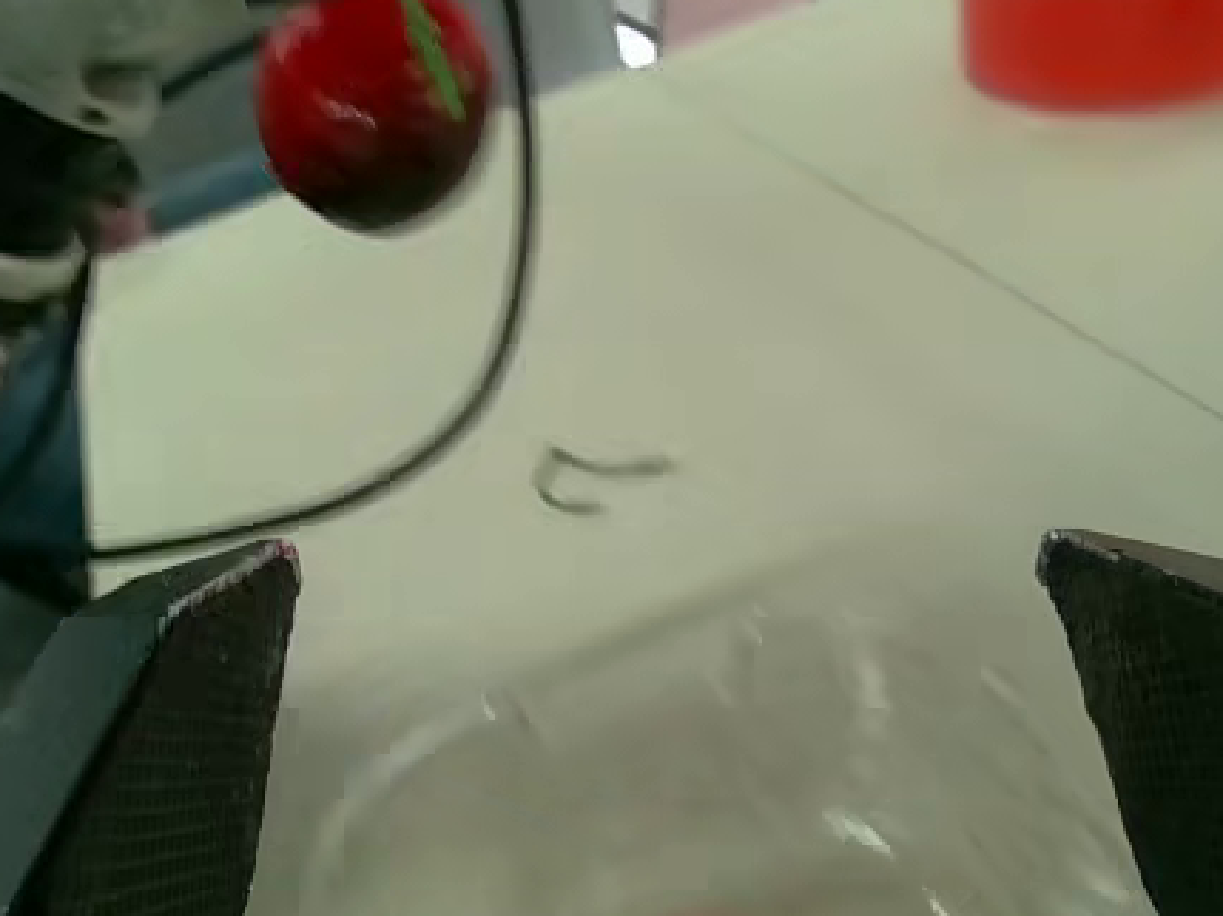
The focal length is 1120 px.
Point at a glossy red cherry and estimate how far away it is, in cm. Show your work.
Location: (365, 140)
Opposite edges: (257, 106), (487, 106)
Size in pixels = 487 − 257 = 230 px
Physical size ≈ 3.1 cm
Distance from the camera = focal length × physical size ÷ size in pixels = 1120 × 3.1 ÷ 230 = 15.1 cm
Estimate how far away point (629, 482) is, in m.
0.420
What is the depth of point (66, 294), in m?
0.315
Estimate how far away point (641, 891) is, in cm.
28.8
